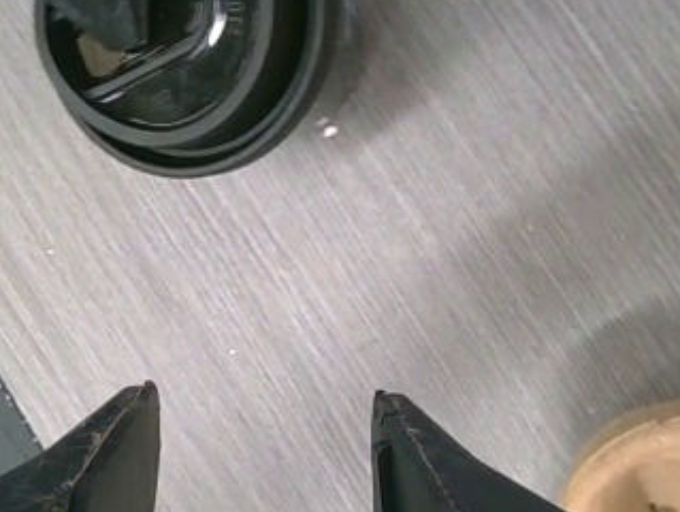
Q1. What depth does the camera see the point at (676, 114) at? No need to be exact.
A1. 0.29 m

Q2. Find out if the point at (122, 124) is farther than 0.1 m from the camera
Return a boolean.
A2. True

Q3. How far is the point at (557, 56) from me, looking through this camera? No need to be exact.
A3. 0.30 m

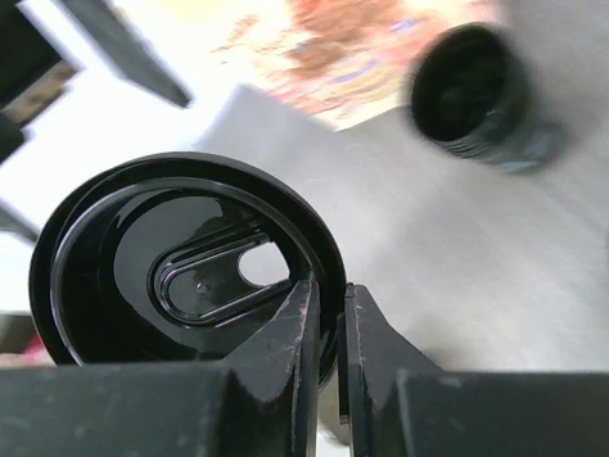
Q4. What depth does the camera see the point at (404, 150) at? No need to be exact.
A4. 0.52 m

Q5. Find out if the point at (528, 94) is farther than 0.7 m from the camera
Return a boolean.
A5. False

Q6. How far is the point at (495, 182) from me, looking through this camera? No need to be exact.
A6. 0.44 m

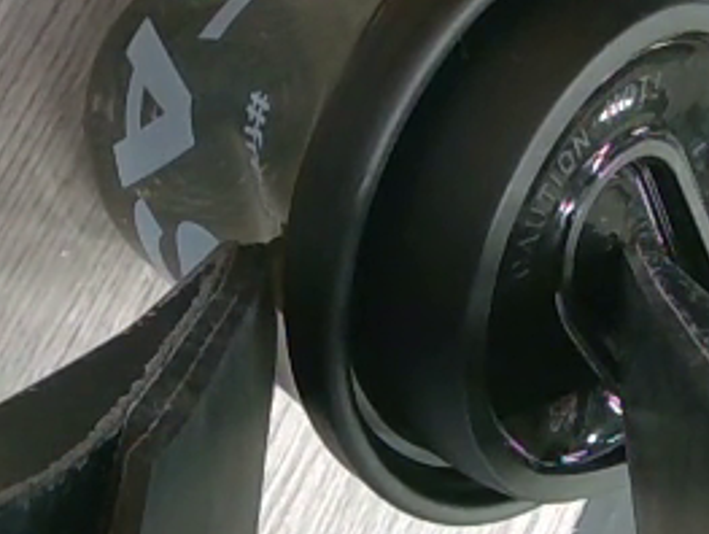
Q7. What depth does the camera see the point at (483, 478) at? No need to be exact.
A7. 0.14 m

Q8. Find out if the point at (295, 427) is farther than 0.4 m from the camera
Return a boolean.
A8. False

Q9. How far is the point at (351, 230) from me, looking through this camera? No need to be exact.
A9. 0.12 m

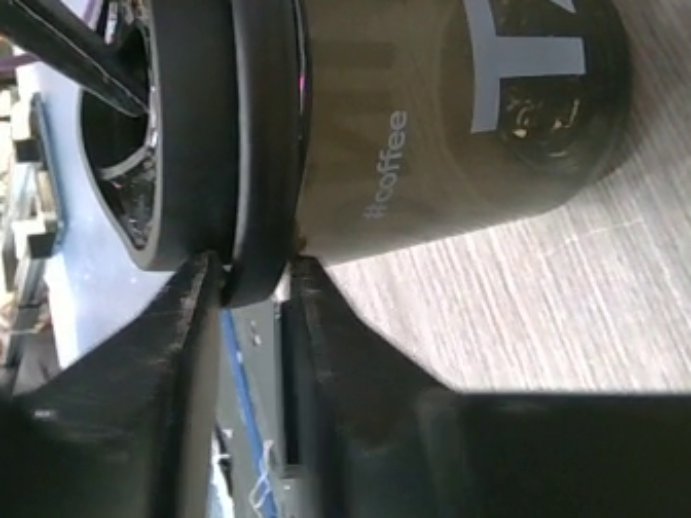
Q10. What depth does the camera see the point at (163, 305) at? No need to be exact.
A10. 0.11 m

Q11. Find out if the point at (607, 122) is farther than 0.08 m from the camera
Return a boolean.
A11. True

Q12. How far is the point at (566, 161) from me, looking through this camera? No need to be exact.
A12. 0.18 m

